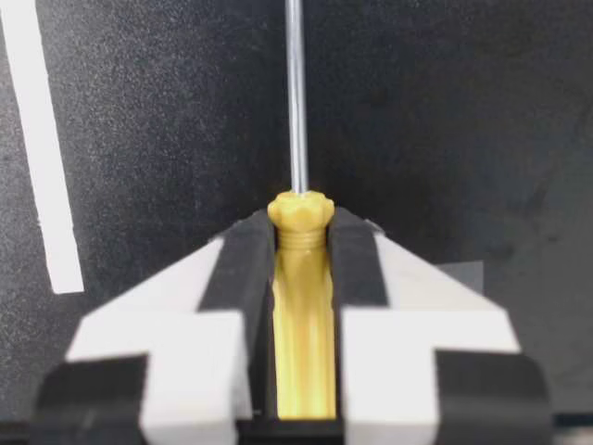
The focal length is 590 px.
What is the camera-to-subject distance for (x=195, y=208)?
0.155 metres

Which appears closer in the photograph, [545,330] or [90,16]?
[90,16]

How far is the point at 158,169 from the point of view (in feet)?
0.498

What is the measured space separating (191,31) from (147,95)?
19 mm

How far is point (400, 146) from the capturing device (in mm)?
152

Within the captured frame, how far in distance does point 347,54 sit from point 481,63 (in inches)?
1.32

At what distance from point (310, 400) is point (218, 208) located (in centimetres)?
5.5

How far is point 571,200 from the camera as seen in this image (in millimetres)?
158

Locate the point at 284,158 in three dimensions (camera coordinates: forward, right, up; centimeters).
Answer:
(15.3, -0.2, 1.9)

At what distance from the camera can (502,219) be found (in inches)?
6.25

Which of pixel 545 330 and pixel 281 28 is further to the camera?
pixel 545 330

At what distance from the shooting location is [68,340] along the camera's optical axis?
16.5 centimetres

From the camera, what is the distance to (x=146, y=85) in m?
0.146

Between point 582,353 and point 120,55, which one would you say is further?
point 582,353

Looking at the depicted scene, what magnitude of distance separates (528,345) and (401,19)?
9.8 centimetres

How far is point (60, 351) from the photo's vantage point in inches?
6.53

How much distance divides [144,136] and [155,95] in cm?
1.1

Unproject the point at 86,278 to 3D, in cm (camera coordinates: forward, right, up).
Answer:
(15.9, -5.6, -1.3)

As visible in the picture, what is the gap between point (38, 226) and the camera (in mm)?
155

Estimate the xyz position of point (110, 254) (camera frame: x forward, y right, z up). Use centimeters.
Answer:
(15.8, -4.9, -0.6)

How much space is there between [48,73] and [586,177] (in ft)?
0.461
